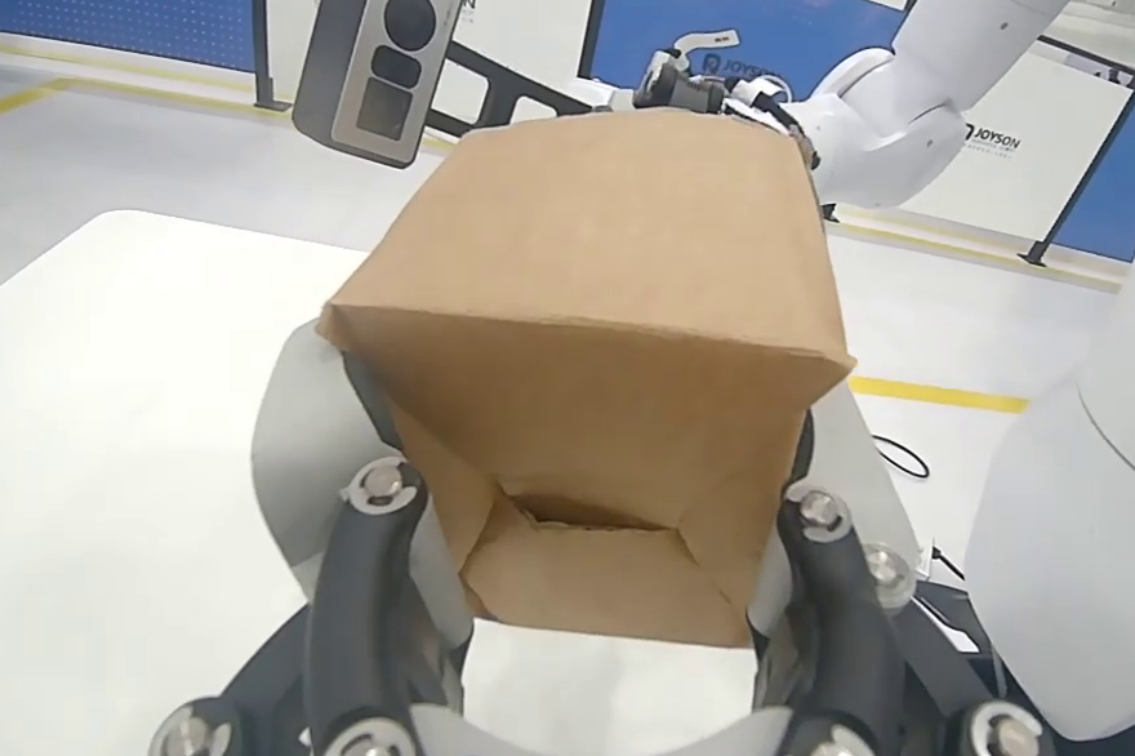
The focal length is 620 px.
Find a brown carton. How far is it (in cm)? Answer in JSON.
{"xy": [599, 325], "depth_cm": 8.7}
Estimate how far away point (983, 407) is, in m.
2.029
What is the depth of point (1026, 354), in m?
2.458
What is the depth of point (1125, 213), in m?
3.550
